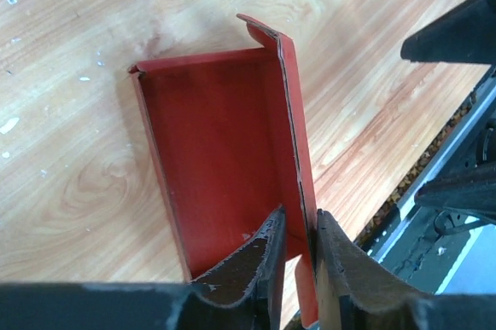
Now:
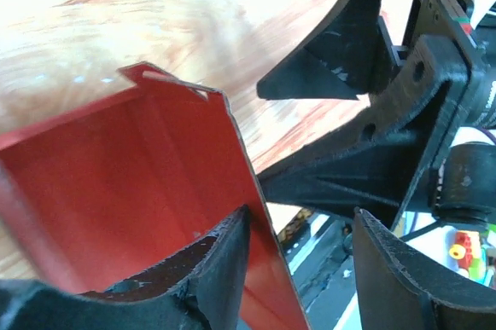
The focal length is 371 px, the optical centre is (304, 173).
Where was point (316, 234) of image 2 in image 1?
[406, 217]
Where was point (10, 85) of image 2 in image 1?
[107, 160]
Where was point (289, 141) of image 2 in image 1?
[371, 133]
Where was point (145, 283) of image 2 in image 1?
on the gripper
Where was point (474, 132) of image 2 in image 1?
out of view
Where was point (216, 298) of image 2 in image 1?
on the gripper
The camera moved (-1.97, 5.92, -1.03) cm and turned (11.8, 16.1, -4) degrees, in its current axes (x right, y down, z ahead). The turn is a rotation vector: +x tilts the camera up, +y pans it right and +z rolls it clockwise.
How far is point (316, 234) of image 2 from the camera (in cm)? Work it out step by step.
Match in image 1: (406, 217)
Lens distortion: small
Corrected for the turn = (406, 217) rotated by (-11.8, -16.1, 4) degrees = (295, 299)
Shift in y = 299 - 234 = 65 px
Pixels from centre = 299 - 173 = 126 px
Depth = (focal length * move down - pixels from centre * move ahead) / shift = (371 * 5.92 - 126 * (-1.03)) / 65 = (2196.32 - (-129.78)) / 65 = 2326.1 / 65 = 35.8 cm
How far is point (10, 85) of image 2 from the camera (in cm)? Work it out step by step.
Match in image 1: (107, 160)
Lens distortion: small
Corrected for the turn = (107, 160) rotated by (-11.8, -16.1, 4) degrees = (-60, 222)
Shift in y = 222 - 85 = 137 px
Pixels from centre = 222 - 173 = 49 px
Depth = (focal length * move down - pixels from centre * move ahead) / shift = (371 * 5.92 - 49 * (-1.03)) / 137 = (2196.32 - (-50.47)) / 137 = 2246.79 / 137 = 16.4 cm
